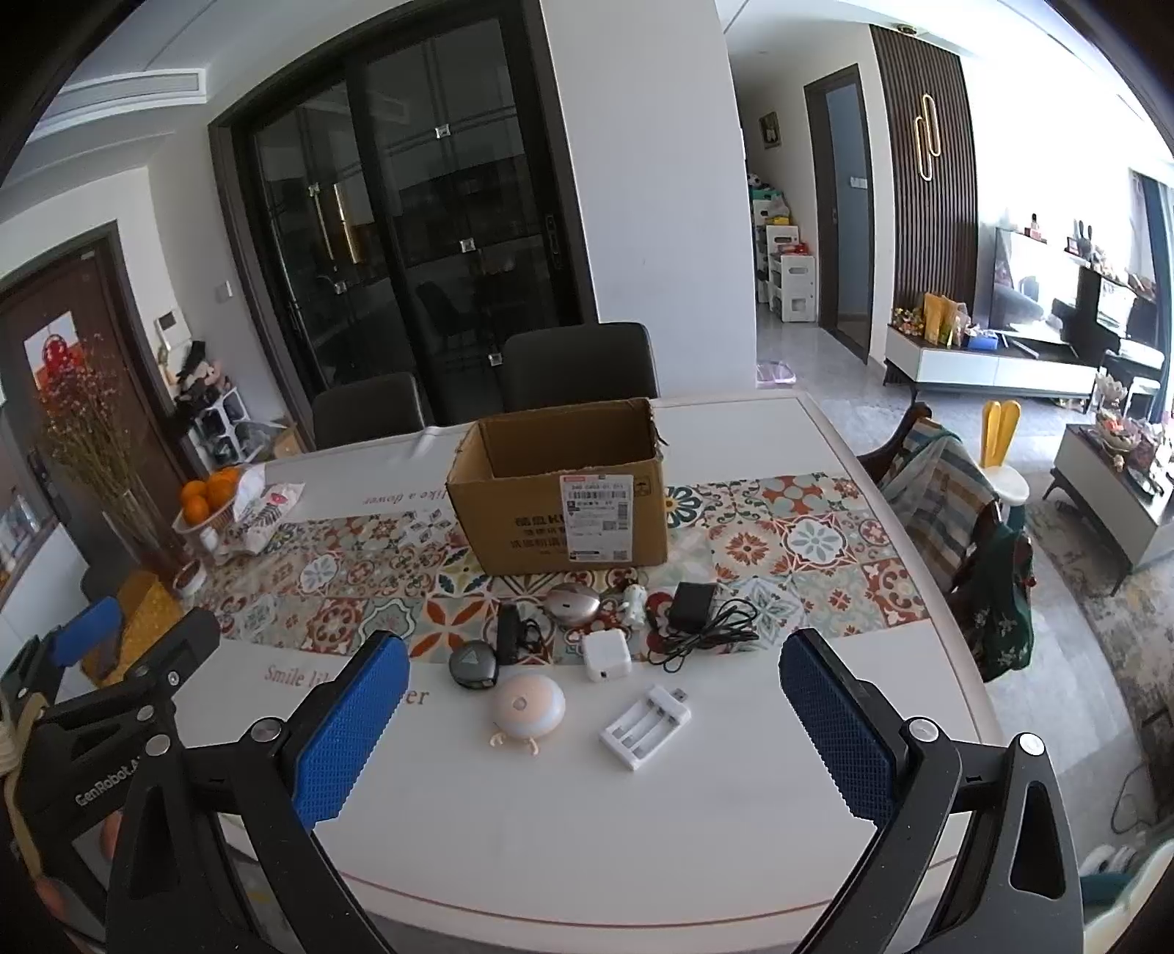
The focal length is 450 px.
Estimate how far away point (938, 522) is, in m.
0.53
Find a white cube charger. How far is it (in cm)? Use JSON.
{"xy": [606, 655], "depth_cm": 42.6}
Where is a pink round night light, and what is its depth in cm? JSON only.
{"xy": [529, 707], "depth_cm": 38.6}
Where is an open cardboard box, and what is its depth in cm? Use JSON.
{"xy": [562, 485], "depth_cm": 46.5}
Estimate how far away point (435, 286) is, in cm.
163.5
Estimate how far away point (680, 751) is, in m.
0.36
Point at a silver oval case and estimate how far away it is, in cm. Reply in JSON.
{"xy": [573, 604], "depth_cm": 48.3}
